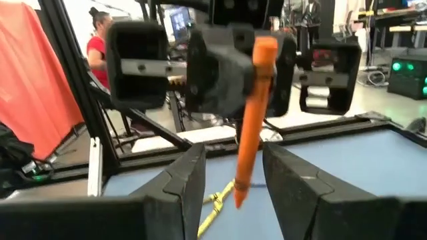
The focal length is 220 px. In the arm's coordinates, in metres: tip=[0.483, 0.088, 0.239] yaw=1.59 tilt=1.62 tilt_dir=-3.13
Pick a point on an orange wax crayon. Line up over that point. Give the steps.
Orange wax crayon: at (252, 120)
Spot straight below the gripper: (233, 160)
Gap right in the picture ≈ 0.011 m
Gap up in the picture ≈ -0.004 m
Picture right, in the arm's axes = (cos(yaw), sin(yaw)) = (cos(1.59), sin(1.59)) = (-0.019, 1.000)
Picture up, in the arm's axes = (-sin(yaw), cos(yaw)) = (-1.000, -0.019)
Move = gap right × picture right + gap up × picture up = 0.011 × (-0.019, 1.000) + (-0.004) × (-1.000, -0.019) = (0.004, 0.011) m
New position = tip + move = (0.483, 0.088) + (0.004, 0.011) = (0.487, 0.099) m
Length of the move = √(0.004² + 0.011²) = 0.012 m
Lined up before the move (within 0.02 m)? 0.012 < 0.02, so yes
